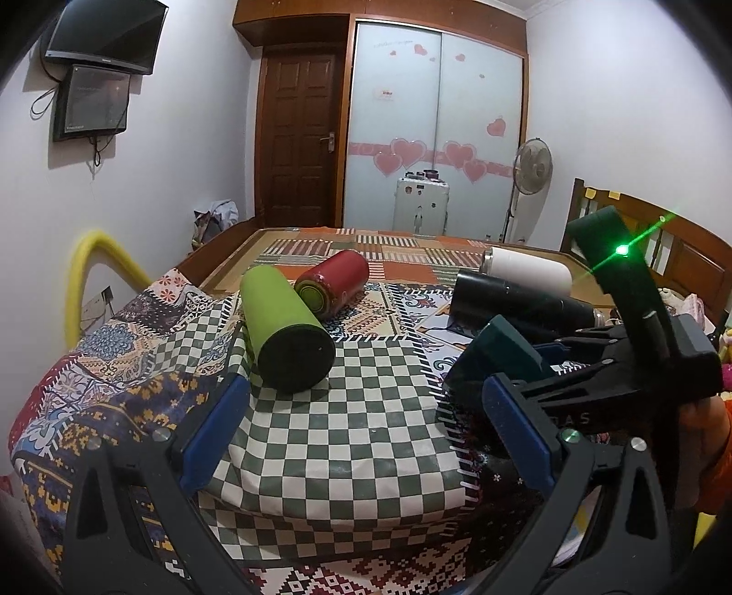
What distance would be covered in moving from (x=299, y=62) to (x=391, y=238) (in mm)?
2306

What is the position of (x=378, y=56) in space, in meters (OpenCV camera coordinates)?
(0.089, -1.881, 1.631)

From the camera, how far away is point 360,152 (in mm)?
2017

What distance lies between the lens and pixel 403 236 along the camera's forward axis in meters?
1.403

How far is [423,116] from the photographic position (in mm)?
1875

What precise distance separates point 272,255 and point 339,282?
2.688 ft

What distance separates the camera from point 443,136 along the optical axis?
6.395 ft

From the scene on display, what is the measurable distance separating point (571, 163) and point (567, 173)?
84 mm

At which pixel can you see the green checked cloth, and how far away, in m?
(347, 435), 0.188 m

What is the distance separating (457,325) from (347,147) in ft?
6.758

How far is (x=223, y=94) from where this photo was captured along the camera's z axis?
5.433 feet

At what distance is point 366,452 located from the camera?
0.173m

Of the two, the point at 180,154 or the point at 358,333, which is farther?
the point at 180,154

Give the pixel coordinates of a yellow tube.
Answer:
(75, 288)

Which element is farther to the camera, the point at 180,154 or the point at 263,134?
the point at 263,134

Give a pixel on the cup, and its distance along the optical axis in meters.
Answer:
[498, 353], 0.175 meters

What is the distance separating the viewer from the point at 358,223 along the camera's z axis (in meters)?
2.277

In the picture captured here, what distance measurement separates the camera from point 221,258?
932mm

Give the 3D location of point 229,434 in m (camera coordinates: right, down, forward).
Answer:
(-0.051, 0.052, 0.087)

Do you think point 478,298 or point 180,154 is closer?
point 478,298
